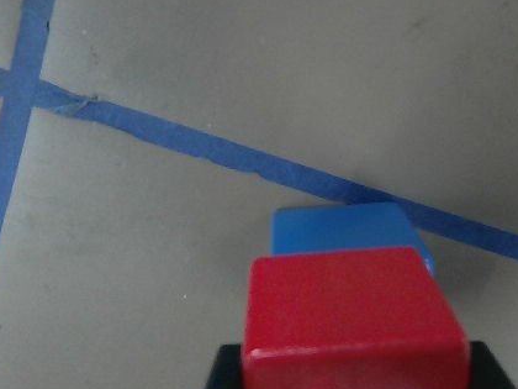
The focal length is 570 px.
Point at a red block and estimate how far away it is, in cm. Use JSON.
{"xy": [357, 351], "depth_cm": 12.9}
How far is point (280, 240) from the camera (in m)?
0.19
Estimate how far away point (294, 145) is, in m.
0.21
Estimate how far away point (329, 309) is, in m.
0.14
